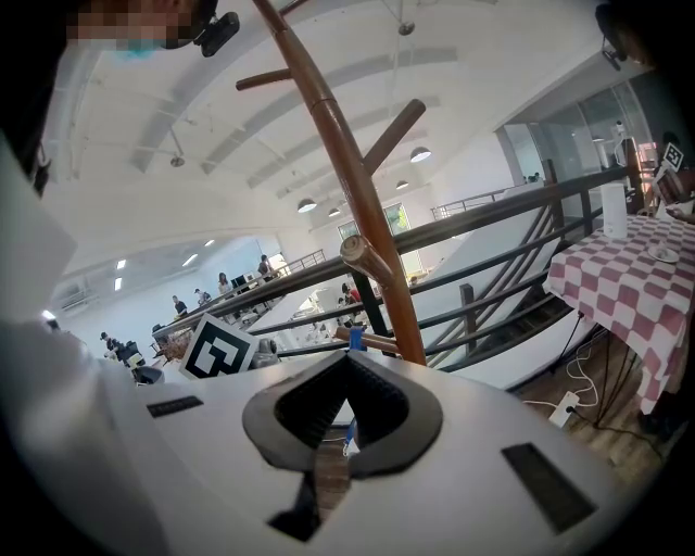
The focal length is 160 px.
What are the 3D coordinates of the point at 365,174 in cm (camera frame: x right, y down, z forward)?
(1.6, -9.5, 14.5)

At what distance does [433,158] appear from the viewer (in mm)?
4123

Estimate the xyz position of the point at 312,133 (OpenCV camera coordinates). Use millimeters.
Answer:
(-820, -3136, 2996)

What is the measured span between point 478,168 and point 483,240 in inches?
101.84

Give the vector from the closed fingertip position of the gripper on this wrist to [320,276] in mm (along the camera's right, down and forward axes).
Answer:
(-106, -37, 551)

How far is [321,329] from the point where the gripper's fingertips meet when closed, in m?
5.354

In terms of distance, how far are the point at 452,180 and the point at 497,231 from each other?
3365mm

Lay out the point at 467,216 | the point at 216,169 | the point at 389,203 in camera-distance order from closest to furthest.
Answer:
the point at 467,216 < the point at 216,169 < the point at 389,203

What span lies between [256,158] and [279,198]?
75.09 inches

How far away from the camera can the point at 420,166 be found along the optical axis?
4.977m

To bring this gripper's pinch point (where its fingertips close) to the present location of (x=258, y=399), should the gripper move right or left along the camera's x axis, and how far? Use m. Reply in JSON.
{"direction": "left", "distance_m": 0.030}

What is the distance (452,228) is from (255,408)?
2.195ft

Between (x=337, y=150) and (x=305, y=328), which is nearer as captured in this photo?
(x=337, y=150)

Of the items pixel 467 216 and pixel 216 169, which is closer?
pixel 467 216

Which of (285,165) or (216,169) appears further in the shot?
(285,165)

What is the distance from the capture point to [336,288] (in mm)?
6711

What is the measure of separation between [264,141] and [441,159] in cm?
463.9

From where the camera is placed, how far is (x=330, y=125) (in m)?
0.133

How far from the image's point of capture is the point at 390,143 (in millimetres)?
128

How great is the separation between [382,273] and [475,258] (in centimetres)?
238.5

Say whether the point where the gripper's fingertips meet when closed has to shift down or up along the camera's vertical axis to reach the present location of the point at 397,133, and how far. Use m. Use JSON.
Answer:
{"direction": "up", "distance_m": 0.182}

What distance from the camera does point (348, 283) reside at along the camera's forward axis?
6749mm

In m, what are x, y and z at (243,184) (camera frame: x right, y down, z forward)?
(-2.747, -2.314, 3.570)

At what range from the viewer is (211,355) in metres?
0.111

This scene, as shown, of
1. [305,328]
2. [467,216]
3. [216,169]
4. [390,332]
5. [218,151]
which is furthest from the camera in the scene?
[305,328]

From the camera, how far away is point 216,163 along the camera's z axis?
2.419m

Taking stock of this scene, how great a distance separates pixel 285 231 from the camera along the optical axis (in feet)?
16.958
